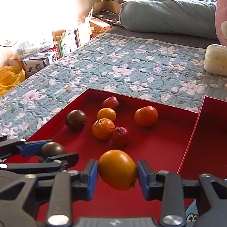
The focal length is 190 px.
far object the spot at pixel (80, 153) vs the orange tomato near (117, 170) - The spot at pixel (80, 153).
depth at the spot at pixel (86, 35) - 174.3cm.
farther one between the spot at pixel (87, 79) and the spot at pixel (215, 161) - The spot at pixel (87, 79).
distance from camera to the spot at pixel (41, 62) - 117.2cm.
